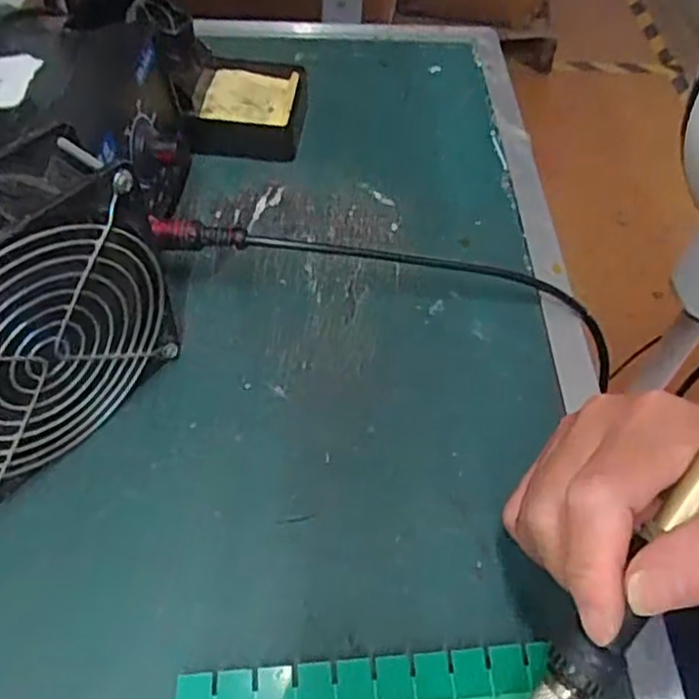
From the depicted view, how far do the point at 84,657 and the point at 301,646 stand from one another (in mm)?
81

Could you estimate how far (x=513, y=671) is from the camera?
0.26 metres

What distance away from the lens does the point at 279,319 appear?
36.0cm

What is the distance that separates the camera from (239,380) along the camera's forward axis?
1.109 ft

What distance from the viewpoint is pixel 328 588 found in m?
0.28

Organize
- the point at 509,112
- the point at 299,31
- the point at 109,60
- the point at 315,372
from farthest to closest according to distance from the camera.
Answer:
the point at 299,31
the point at 509,112
the point at 109,60
the point at 315,372

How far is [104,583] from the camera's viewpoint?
279mm

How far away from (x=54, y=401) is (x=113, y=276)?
5.7 cm

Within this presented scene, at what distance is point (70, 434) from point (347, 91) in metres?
0.30

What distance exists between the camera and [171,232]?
0.34 metres

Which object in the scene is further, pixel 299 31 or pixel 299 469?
pixel 299 31

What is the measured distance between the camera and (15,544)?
0.935 ft

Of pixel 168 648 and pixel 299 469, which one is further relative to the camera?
pixel 299 469

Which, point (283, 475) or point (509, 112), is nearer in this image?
point (283, 475)

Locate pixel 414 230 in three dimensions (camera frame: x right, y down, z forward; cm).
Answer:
(3.7, -7.0, 40.3)

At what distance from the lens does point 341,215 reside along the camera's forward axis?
0.41 m

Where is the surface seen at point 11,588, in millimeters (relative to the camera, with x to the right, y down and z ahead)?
(-132, 93, 276)

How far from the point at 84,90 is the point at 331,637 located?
331mm

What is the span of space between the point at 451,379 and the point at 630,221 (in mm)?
1324

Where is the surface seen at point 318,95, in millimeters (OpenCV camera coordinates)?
(-21, -172, 465)

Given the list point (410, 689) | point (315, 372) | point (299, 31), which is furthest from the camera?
point (299, 31)

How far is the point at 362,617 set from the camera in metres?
0.28

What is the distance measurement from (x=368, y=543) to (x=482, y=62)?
1.222 feet
